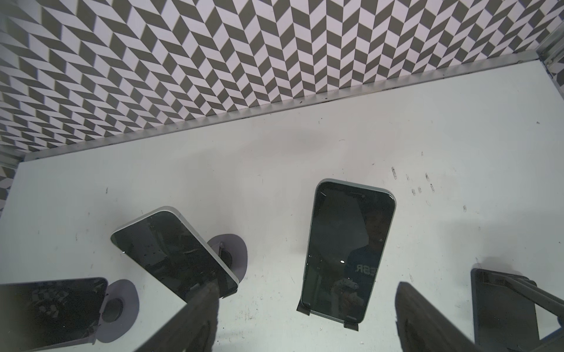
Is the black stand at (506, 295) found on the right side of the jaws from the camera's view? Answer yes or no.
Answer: yes
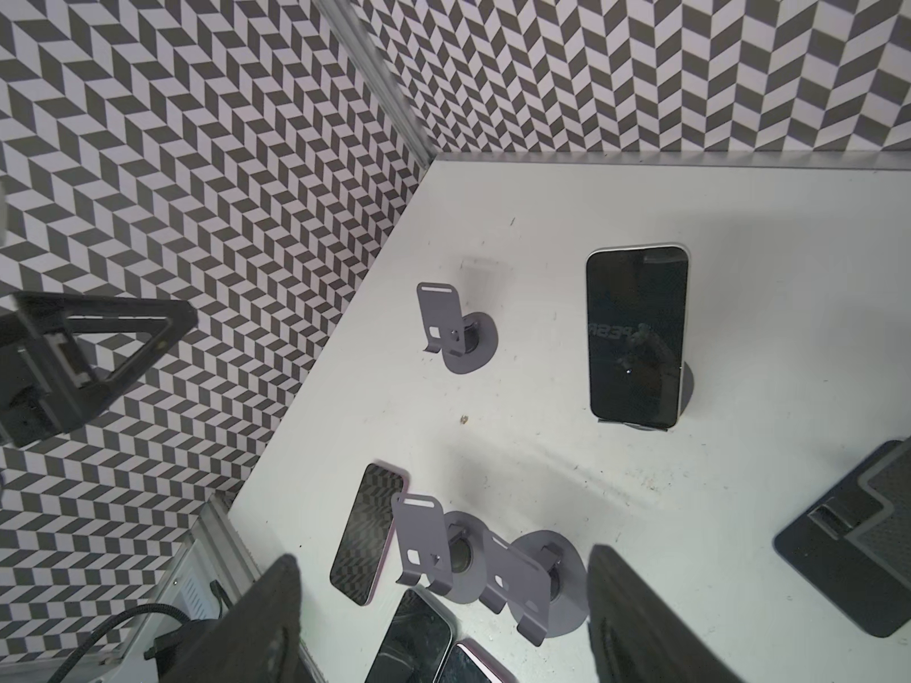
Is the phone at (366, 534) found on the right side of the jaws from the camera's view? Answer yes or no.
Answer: no
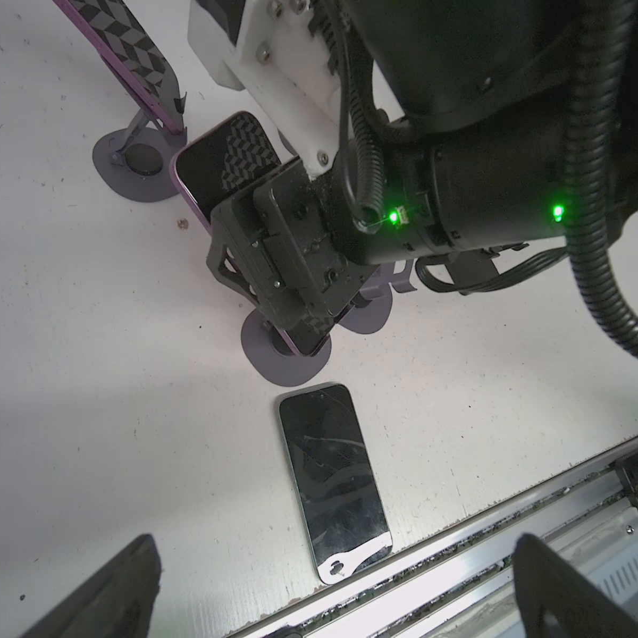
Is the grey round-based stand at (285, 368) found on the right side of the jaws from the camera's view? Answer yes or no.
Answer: no
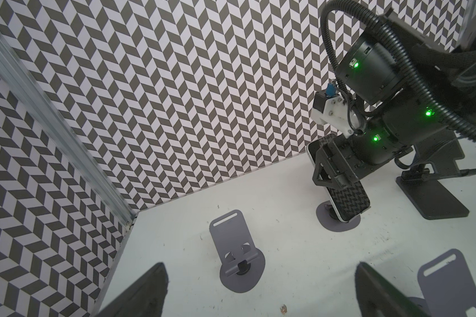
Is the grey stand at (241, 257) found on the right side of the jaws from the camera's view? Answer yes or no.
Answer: no
